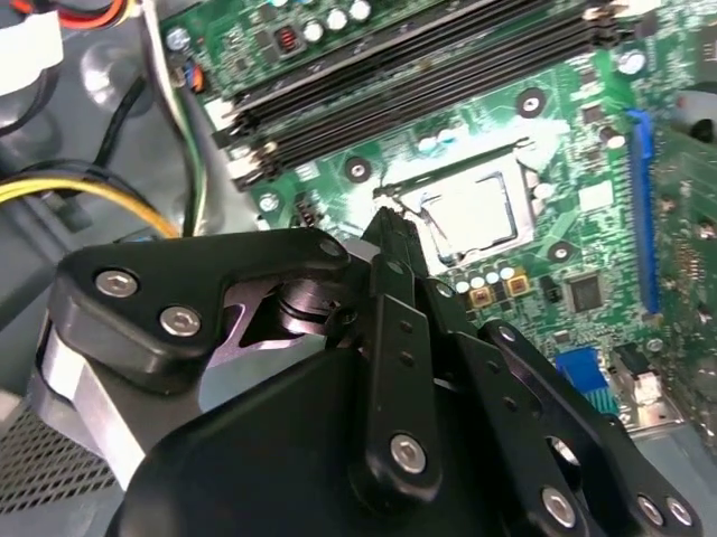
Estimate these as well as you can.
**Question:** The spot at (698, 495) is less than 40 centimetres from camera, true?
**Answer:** Yes.

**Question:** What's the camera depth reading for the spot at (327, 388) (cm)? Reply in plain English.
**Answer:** Maybe 7.8 centimetres.

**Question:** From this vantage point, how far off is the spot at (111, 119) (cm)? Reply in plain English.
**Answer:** Depth: 19.4 centimetres.

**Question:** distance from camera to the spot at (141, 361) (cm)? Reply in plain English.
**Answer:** It's roughly 6.7 centimetres from the lens.

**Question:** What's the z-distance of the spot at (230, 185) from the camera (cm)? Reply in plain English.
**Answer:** It's 20.8 centimetres away.

